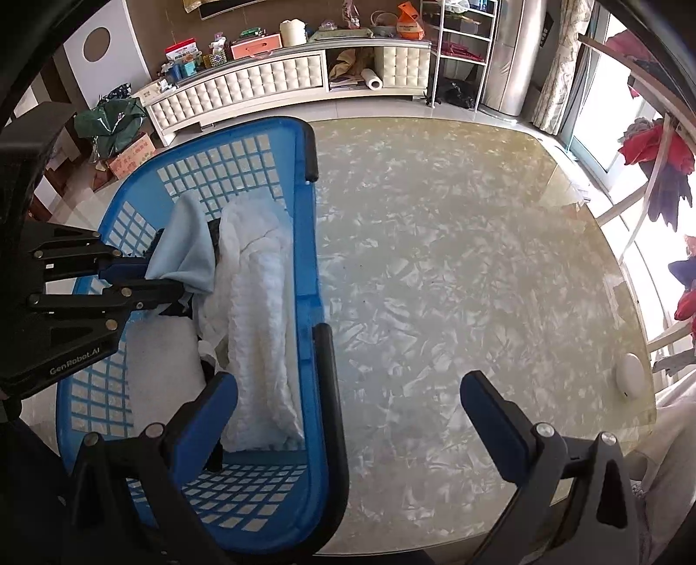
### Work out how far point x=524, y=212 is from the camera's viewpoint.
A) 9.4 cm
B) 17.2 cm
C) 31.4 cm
C

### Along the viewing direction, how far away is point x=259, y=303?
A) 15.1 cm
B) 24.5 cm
A

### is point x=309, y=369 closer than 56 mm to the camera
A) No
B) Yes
A

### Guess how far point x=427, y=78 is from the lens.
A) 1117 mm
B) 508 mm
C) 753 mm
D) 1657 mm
A

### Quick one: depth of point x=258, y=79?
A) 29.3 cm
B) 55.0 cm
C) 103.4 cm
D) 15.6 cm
C

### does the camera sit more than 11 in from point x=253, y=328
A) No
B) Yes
A

